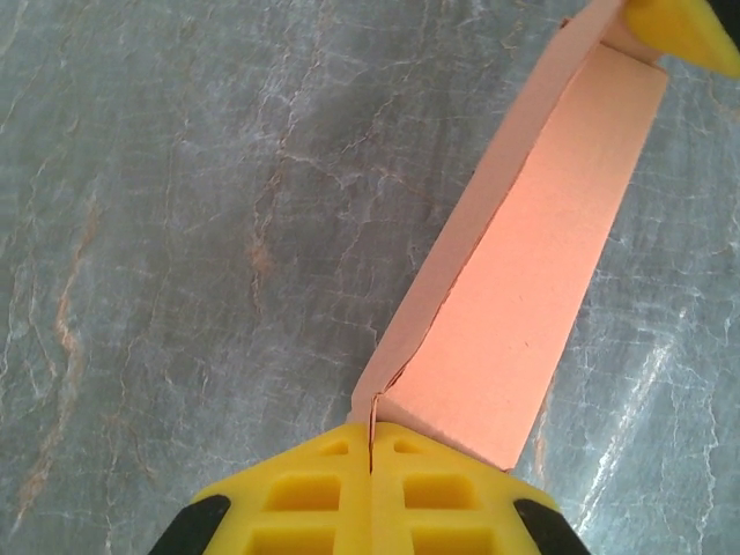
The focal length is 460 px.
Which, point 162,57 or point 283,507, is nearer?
point 283,507

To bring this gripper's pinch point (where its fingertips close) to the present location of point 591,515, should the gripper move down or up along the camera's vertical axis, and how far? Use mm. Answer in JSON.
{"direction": "down", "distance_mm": 82}

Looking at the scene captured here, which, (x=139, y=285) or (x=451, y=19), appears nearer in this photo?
(x=139, y=285)

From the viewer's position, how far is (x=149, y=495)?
231 mm

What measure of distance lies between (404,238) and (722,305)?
17.2 centimetres

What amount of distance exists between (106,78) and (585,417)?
0.336 meters

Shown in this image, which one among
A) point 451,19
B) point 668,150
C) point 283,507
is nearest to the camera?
point 283,507

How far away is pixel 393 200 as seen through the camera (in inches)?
10.07

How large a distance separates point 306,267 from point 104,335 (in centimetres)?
11.7

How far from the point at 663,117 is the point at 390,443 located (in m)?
0.274

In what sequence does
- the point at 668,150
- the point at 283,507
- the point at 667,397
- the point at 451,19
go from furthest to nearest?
1. the point at 451,19
2. the point at 668,150
3. the point at 667,397
4. the point at 283,507

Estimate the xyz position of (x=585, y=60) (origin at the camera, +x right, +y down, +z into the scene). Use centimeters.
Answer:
(6.7, -6.6, 13.7)

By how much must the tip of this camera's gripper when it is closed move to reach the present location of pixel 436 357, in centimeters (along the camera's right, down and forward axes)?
(1.5, -1.6, 1.1)

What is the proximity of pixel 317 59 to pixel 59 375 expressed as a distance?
0.232 metres

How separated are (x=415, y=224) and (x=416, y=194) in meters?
0.018

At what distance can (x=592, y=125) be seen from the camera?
0.136 m

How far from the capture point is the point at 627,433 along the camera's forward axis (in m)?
0.229

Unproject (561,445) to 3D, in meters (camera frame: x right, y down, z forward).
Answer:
(0.100, 0.085, 0.229)

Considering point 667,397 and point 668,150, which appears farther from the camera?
point 668,150

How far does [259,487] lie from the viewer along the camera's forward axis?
67 millimetres

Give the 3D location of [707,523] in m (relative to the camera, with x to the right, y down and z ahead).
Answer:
(0.167, 0.119, 0.220)

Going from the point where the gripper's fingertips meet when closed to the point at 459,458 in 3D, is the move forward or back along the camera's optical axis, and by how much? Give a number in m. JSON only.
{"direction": "back", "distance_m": 0.019}

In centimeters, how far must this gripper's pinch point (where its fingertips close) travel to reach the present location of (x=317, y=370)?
14.9

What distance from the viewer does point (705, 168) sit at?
0.253m

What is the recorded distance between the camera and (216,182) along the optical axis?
261mm

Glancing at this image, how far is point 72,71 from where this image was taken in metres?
0.278

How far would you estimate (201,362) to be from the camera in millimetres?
243
